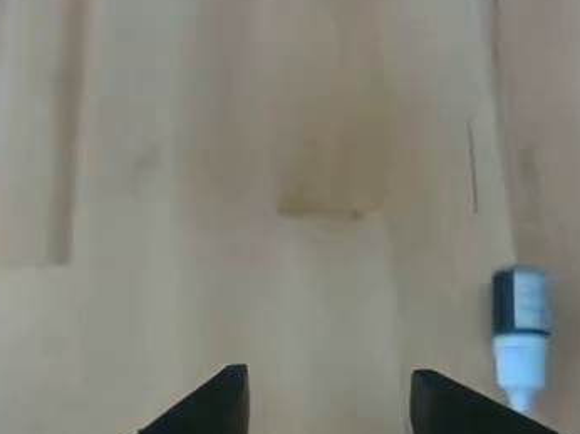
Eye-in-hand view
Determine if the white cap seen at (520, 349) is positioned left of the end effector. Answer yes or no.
No.
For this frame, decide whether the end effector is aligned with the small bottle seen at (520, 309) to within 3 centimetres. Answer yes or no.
No.
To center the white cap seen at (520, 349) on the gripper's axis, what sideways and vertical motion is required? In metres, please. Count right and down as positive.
0.070, 0.024
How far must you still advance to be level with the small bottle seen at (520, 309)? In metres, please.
0.075
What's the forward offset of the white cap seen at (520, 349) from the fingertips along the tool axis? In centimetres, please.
6.9
